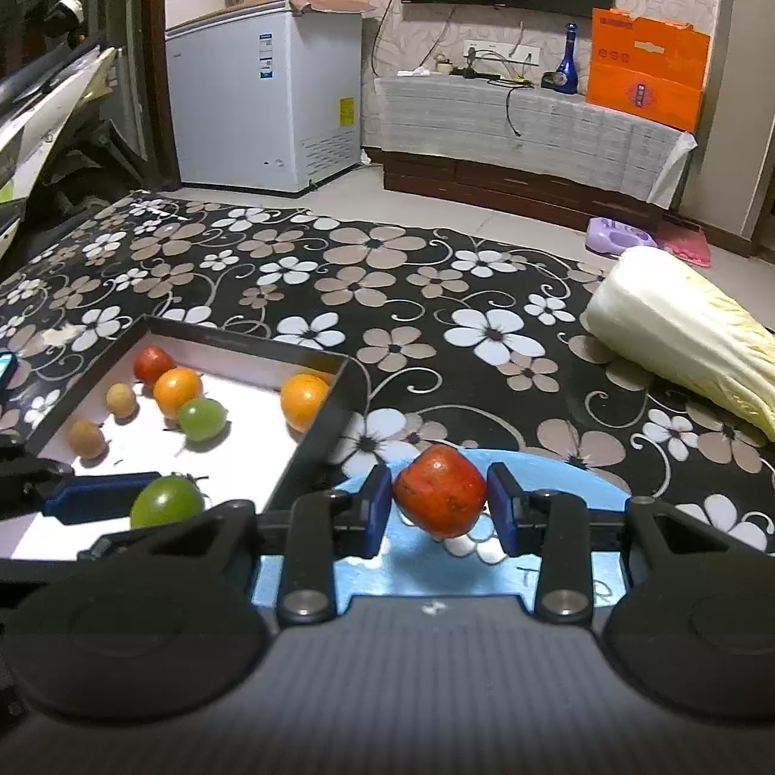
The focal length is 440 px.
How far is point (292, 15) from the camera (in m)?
1.22
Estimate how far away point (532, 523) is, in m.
0.10
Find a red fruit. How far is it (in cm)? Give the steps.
Location: (440, 490)
Endpoints: (412, 463), (473, 524)
Span in pixels = √((473 - 412)² + (524 - 463)²) = 86 px
Actual span ≈ 2.8 cm
Depth = focal length · actual span / span in pixels = 440 · 2.8 / 86 = 14.3 cm
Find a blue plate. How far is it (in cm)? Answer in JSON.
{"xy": [417, 566], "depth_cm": 19.6}
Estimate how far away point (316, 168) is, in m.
1.80
